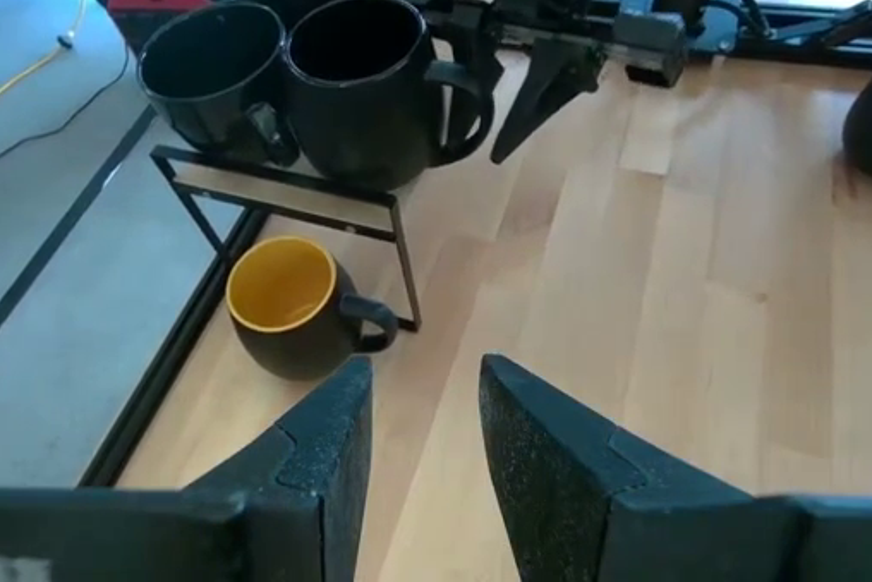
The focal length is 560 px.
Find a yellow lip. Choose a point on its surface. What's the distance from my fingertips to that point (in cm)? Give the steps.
Where the fingertips would meet: at (423, 375), depth ~ 11.0 cm
Yellow lip: at (282, 282), depth ~ 46.8 cm
Forward = object depth - fingertip depth = 46.8 - 11.0 = 35.8 cm
Right of the fingertips ~ -8.5 cm
Down from the fingertips ~ -1.6 cm
Distance = sqrt(forward**2 + right**2 + down**2) = sqrt(35.8**2 + (-8.5)**2 + (-1.6)**2) = 36.8 cm
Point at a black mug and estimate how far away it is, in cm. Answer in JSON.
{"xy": [208, 60], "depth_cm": 41.9}
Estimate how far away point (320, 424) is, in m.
0.07
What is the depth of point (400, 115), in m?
0.33
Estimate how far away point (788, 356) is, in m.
0.44
